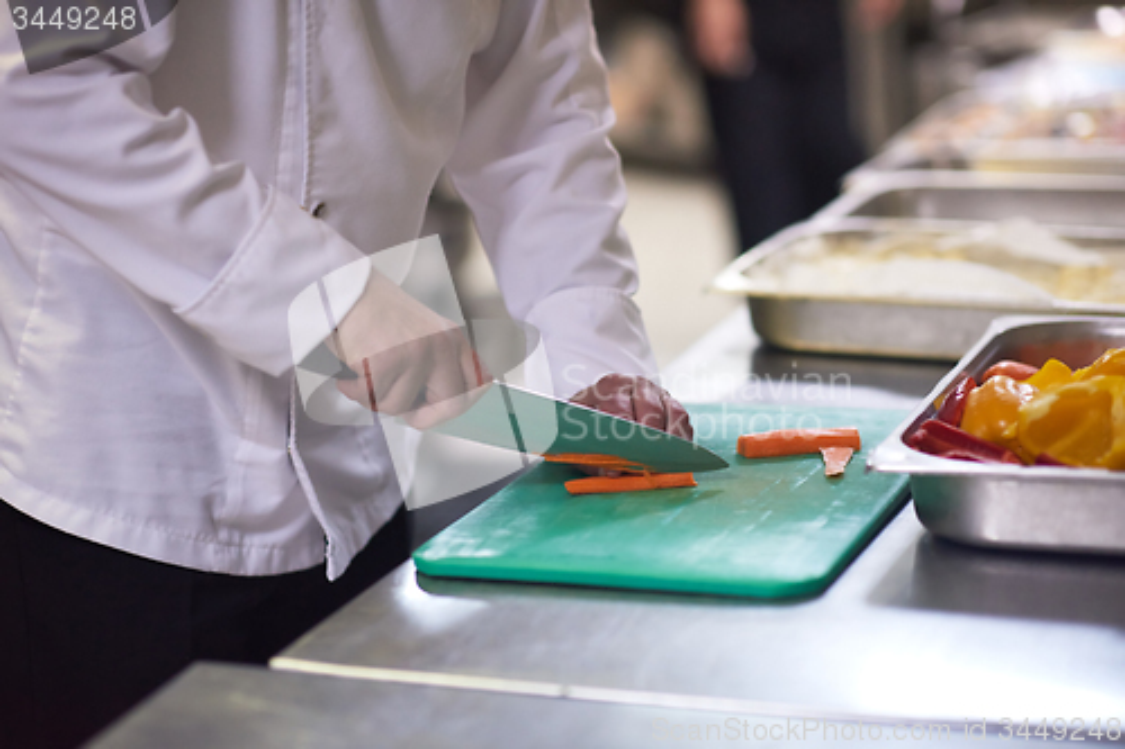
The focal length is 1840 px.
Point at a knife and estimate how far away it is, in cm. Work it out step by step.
Pixel: (552, 428)
Edge pixels: (300, 365), (727, 464)
Size in pixels = √((727 - 300)² + (464 - 365)²) = 438 px
Actual size ≈ 31.5 cm
Distance = focal length · actual size / size in pixels = 1840 · 31.5 / 438 = 132.3 cm
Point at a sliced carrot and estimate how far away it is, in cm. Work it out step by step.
Pixel: (631, 484)
Edge pixels: (568, 489), (694, 477)
Size in pixels = √((694 - 568)² + (489 - 477)²) = 127 px
Actual size ≈ 9.2 cm
Distance = focal length · actual size / size in pixels = 1840 · 9.2 / 127 = 133.3 cm
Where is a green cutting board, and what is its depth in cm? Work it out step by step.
Pixel: (689, 522)
Edge pixels: (415, 558), (905, 486)
Size in pixels = √((905 - 415)² + (558 - 486)²) = 495 px
Actual size ≈ 34.1 cm
Distance = focal length · actual size / size in pixels = 1840 · 34.1 / 495 = 126.8 cm
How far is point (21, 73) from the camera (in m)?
1.231
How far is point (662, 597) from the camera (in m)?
1.198
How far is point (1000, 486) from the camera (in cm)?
118.3
